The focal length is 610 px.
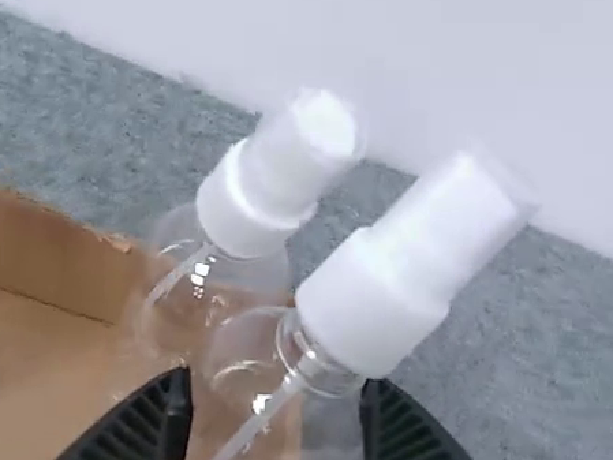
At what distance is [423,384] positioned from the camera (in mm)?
330

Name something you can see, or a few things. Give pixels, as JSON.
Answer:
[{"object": "capped bottle", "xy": [400, 279]}]

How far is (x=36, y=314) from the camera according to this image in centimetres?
26.6

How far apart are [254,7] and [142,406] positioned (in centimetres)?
33.0

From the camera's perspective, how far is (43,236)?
0.249 m

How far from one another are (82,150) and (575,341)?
0.320m

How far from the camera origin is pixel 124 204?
333 mm

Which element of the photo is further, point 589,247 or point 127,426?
point 589,247

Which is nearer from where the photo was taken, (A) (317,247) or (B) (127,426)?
(B) (127,426)

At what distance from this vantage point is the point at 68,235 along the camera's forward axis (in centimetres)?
24.7

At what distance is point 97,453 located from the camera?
0.317 ft

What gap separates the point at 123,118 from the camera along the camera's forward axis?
369 millimetres

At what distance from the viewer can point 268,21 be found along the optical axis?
0.399m

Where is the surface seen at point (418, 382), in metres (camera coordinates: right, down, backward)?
(0.060, 0.083, -0.330)

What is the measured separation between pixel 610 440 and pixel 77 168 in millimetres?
339

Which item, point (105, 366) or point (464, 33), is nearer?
point (105, 366)

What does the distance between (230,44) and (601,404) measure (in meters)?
0.323

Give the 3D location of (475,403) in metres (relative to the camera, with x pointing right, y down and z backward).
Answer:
(0.092, 0.094, -0.333)
